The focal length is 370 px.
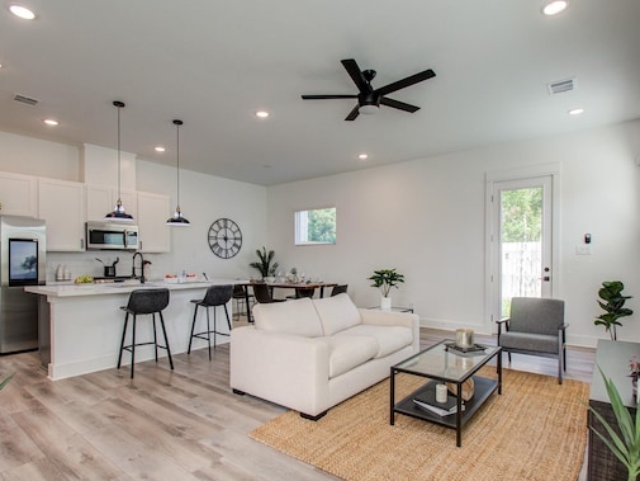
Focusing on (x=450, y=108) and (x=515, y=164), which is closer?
(x=450, y=108)

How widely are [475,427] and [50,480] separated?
8.85 feet

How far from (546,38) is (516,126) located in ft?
6.91

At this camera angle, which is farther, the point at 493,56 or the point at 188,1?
the point at 493,56

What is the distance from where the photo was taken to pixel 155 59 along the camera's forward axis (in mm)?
3290

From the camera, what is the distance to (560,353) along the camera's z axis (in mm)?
3487

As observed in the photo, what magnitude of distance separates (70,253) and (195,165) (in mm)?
2541

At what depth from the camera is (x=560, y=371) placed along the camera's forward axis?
3.46 meters

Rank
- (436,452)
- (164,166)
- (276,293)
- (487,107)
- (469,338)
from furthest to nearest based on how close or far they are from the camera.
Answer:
(276,293), (164,166), (487,107), (469,338), (436,452)

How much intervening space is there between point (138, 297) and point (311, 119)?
2865mm

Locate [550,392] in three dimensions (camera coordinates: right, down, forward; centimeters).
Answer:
(209, 138, 330)

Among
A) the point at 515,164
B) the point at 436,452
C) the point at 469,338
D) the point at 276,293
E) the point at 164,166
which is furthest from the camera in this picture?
the point at 276,293

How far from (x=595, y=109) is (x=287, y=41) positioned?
370cm

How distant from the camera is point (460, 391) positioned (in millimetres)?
2343

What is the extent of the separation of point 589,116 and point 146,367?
6.00 meters

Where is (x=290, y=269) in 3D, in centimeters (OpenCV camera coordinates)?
(-65, 67, 843)

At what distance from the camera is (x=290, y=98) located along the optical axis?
4.06m

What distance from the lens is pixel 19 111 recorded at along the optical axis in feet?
14.7

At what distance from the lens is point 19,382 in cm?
364

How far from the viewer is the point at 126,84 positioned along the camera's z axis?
3.76m

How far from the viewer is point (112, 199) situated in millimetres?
5942

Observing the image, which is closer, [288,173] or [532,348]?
[532,348]

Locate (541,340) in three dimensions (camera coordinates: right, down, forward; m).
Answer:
(2.18, 0.99, 3.61)
